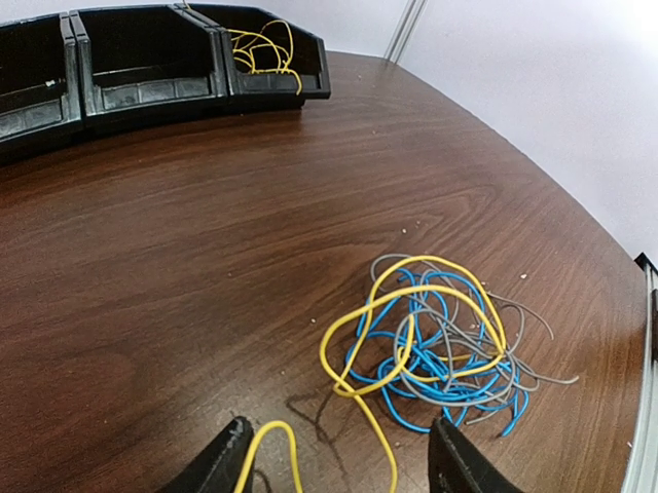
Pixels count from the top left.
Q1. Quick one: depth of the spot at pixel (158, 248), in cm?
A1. ~18.0 cm.

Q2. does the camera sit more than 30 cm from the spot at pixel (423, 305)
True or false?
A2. False.

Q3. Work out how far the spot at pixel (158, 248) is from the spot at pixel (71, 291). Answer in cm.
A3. ~5.7 cm.

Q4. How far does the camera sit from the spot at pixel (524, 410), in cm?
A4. ~18.6 cm.

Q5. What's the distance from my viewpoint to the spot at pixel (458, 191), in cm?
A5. ~34.7 cm.

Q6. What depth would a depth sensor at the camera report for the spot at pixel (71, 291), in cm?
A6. ~14.2 cm.

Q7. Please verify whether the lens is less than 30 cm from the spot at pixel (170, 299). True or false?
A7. True.

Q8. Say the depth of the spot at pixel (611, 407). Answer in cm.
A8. ~21.0 cm.

